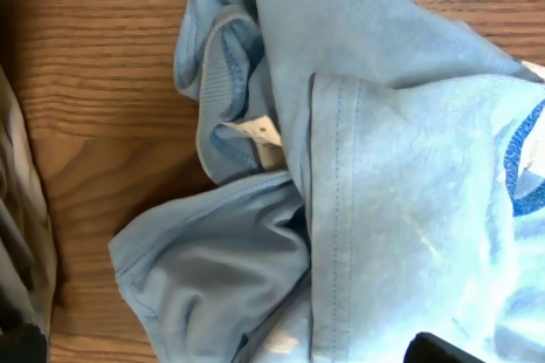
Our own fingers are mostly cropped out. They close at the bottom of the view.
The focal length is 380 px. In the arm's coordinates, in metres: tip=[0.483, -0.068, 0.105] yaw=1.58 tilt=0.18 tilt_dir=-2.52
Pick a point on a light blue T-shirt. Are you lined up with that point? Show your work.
Light blue T-shirt: pixel (420, 228)
Where the gripper would land: (246, 220)
Gap right in the image ≈ 0.076 m
Gap up in the image ≈ 0.005 m (measured parallel to the ground, though from here the point appears below the landing spot)
Image right, in the arm's axes = (cos(yaw), sin(yaw)) = (cos(1.58), sin(1.58)) = (-0.009, 1.000)
Image up, in the arm's axes = (-sin(yaw), cos(yaw)) = (-1.000, -0.009)
Move = gap right × image right + gap up × image up = 0.076 × (-0.009, 1.000) + 0.005 × (-1.000, -0.009) = (-0.006, 0.076) m
New position = tip + move = (0.483, -0.068) + (-0.006, 0.076) = (0.477, 0.008) m
Length of the move = √((-0.006)² + 0.076²) = 0.076 m
Lined up (within 0.02 m)? 0.076 ≥ 0.02, so no
